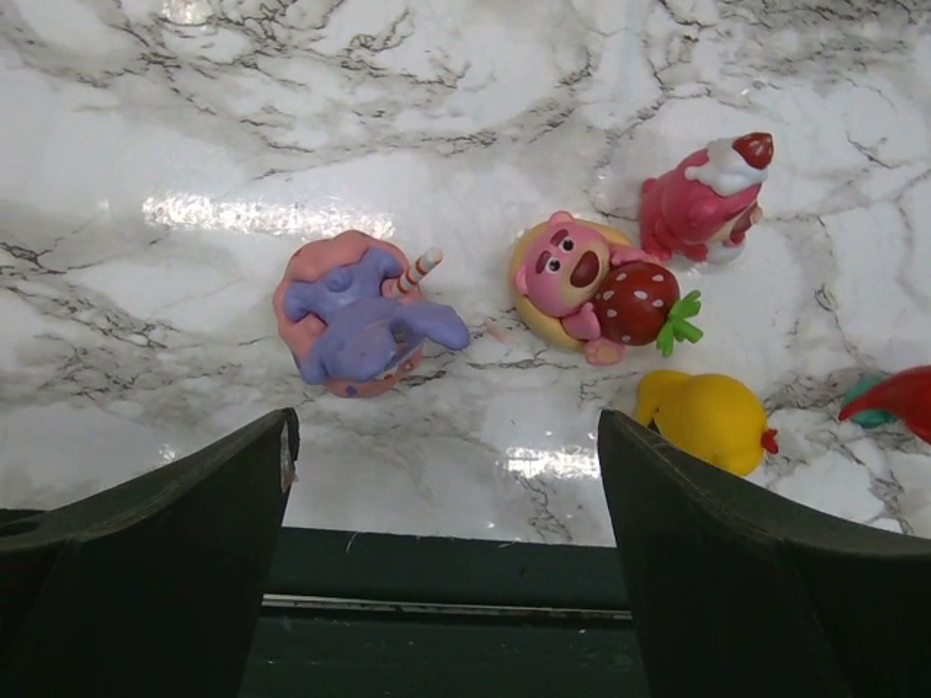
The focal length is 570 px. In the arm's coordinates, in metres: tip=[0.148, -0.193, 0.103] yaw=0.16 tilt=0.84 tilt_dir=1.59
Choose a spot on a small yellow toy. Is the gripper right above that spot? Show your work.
Small yellow toy: pixel (709, 415)
Spot straight below the gripper: (421, 389)
Gap right in the picture ≈ 0.102 m
Gap up in the picture ≈ -0.007 m
Picture right, in the arm's axes = (cos(yaw), sin(yaw)) = (cos(0.16), sin(0.16)) = (0.987, 0.159)
Picture up, in the arm's axes = (-sin(yaw), cos(yaw)) = (-0.159, 0.987)
Move = gap right × picture right + gap up × picture up = 0.102 × (0.987, 0.159) + (-0.007) × (-0.159, 0.987) = (0.102, 0.009) m
New position = tip + move = (0.148, -0.193) + (0.102, 0.009) = (0.250, -0.184) m
Length of the move = √(0.102² + 0.009²) = 0.102 m
Lined up (within 0.02 m)? 0.102 ≥ 0.02, so no
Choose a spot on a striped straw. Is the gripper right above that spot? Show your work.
Striped straw: pixel (431, 258)
Spot straight below the gripper: (421, 389)
Gap right in the picture ≈ 0.001 m
Gap up in the picture ≈ 0.049 m
Picture right, in the arm's axes = (cos(yaw), sin(yaw)) = (cos(0.16), sin(0.16)) = (0.987, 0.159)
Picture up, in the arm's axes = (-sin(yaw), cos(yaw)) = (-0.159, 0.987)
Move = gap right × picture right + gap up × picture up = 0.001 × (0.987, 0.159) + 0.049 × (-0.159, 0.987) = (-0.007, 0.049) m
New position = tip + move = (0.148, -0.193) + (-0.007, 0.049) = (0.141, -0.144) m
Length of the move = √((-0.007)² + 0.049²) = 0.049 m
Lined up (within 0.02 m)? 0.049 ≥ 0.02, so no
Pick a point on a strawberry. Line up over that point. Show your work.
Strawberry: pixel (642, 311)
Spot straight below the gripper: (421, 389)
Gap right in the picture ≈ 0.073 m
Gap up in the picture ≈ 0.031 m
Picture right, in the arm's axes = (cos(yaw), sin(yaw)) = (cos(0.16), sin(0.16)) = (0.987, 0.159)
Picture up, in the arm's axes = (-sin(yaw), cos(yaw)) = (-0.159, 0.987)
Move = gap right × picture right + gap up × picture up = 0.073 × (0.987, 0.159) + 0.031 × (-0.159, 0.987) = (0.067, 0.042) m
New position = tip + move = (0.148, -0.193) + (0.067, 0.042) = (0.215, -0.151) m
Length of the move = √(0.067² + 0.042²) = 0.079 m
Lined up before the move (within 0.02 m)? 0.079 ≥ 0.02, so no
